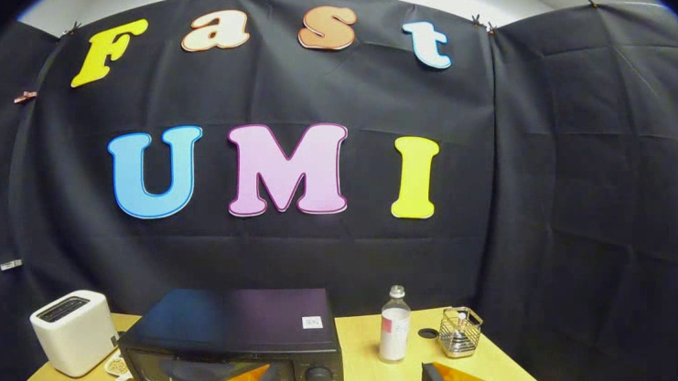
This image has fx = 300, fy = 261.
Question: Between point (339, 79) and the toaster oven @ (239, 354), what's closest to the camera?
Answer: the toaster oven @ (239, 354)

Question: I'd like the distance from the camera to point (101, 286). I need it in m.
Answer: 0.729 m

Question: Range to point (468, 215)? I need it in m.
Answer: 1.083 m

Question: Tell me the distance between the camera and point (340, 47). I need it in m.
Answer: 1.037 m

Question: Camera-to-point (323, 273) range? I need it in m.
Answer: 0.926 m

